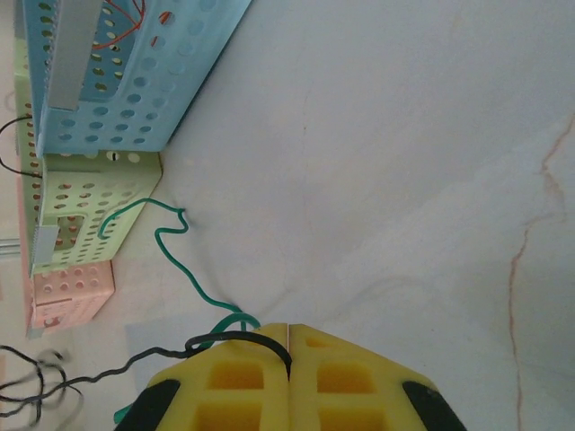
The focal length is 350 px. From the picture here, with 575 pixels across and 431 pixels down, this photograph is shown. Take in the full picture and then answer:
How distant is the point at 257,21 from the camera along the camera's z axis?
0.177 meters

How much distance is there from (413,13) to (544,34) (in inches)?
1.58

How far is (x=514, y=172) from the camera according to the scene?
92mm

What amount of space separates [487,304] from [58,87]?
20.5cm

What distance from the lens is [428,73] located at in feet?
0.357

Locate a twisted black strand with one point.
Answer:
(133, 361)

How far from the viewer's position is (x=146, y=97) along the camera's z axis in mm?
210

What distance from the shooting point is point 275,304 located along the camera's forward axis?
17.5 cm

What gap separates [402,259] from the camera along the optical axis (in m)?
0.119

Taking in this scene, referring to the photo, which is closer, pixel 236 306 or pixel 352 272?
pixel 352 272

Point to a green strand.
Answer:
[187, 270]

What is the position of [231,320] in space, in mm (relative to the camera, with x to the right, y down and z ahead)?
(-31, 60, 202)

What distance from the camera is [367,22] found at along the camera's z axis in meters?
0.125

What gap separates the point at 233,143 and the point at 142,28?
7.0cm

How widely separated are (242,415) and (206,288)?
0.181 m

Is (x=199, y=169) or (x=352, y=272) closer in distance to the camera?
(x=352, y=272)

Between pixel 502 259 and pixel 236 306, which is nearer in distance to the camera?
pixel 502 259

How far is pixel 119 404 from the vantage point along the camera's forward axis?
0.438 m

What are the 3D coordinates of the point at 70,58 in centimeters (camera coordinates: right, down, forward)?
(-9.9, -7.2, 16.1)
